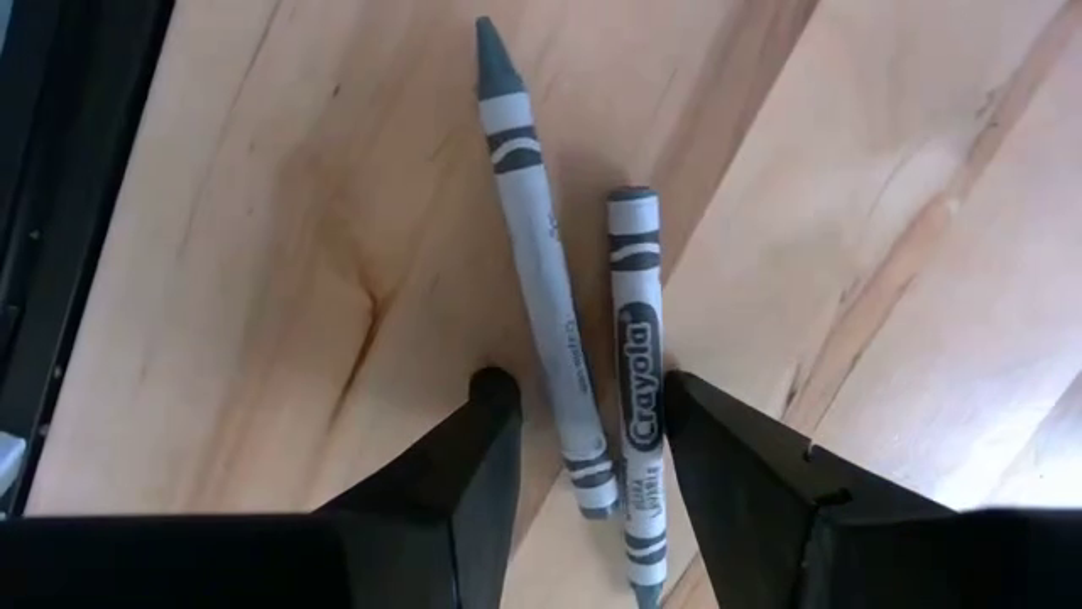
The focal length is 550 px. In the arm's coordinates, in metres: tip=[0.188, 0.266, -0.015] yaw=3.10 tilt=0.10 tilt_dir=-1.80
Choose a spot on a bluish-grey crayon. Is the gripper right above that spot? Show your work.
Bluish-grey crayon: pixel (501, 87)
Where the gripper would land: (604, 396)
Error right in the image ≈ -0.018 m
Error up in the image ≈ 0.056 m
Image right, in the arm's axes = (cos(yaw), sin(yaw)) = (cos(3.10), sin(3.10)) = (-0.999, 0.042)
Image up, in the arm's axes = (-sin(yaw), cos(yaw)) = (-0.042, -0.999)
Move = error right * image right + error up * image up = -0.018 * (-0.999, 0.042) + 0.056 * (-0.042, -0.999) = (0.016, -0.057) m
Goal = tip + move = (0.188, 0.266) + (0.016, -0.057) = (0.204, 0.209) m
Distance to move = sqrt(0.016^2 + (-0.057)^2) = 0.059 m
Lined up (within 0.02 m)? 0.059 >= 0.02, so no
